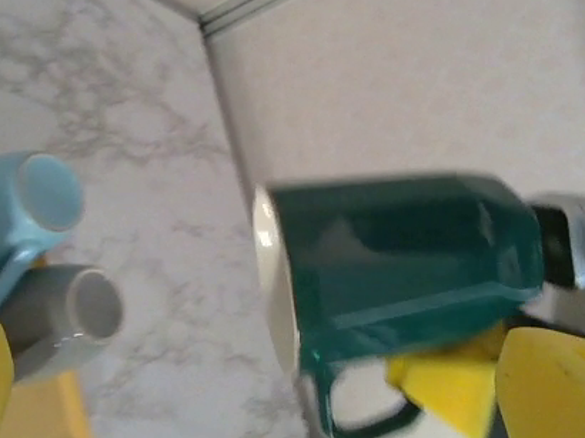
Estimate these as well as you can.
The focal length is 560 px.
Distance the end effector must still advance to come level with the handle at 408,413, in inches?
3.7

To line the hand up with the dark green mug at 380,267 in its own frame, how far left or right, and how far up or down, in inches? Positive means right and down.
[+1.8, +2.4]

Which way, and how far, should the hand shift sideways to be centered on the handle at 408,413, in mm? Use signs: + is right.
+67

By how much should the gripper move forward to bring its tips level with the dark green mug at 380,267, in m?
0.099

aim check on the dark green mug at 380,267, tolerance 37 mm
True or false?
False

